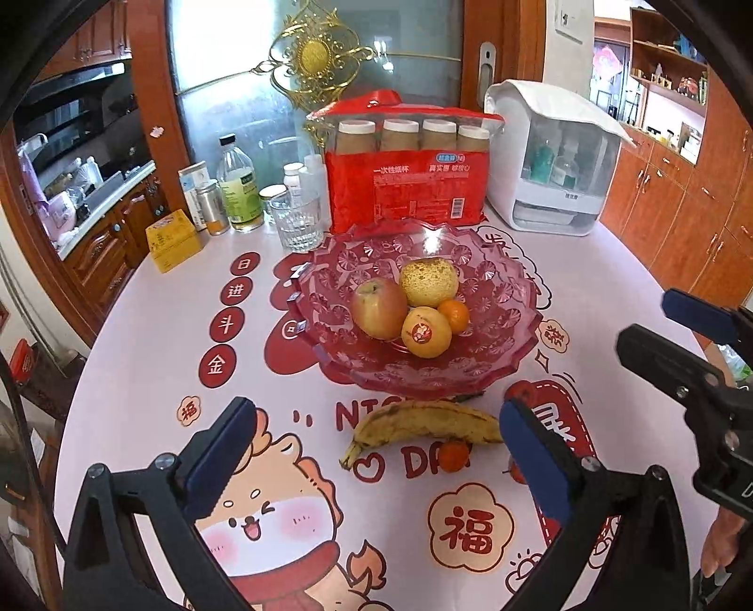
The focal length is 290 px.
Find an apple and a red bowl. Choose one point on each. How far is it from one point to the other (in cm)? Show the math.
Apple: pixel (379, 308), depth ≈ 30.1 cm
Red bowl: pixel (499, 357), depth ≈ 25.7 cm
Difference across the image ≈ 12.4 cm
Depth difference = 30.1 - 25.7 = 4.4 cm
Distance = √(difference across the image² + depth difference²) = √(12.4² + 4.4²) = 13.2 cm
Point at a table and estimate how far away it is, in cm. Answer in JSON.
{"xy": [141, 400], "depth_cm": 27.9}
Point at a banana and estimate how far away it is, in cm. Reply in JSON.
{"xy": [426, 423], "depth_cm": 24.1}
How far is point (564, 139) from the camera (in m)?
0.36
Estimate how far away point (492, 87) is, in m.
0.38
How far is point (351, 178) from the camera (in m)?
0.40
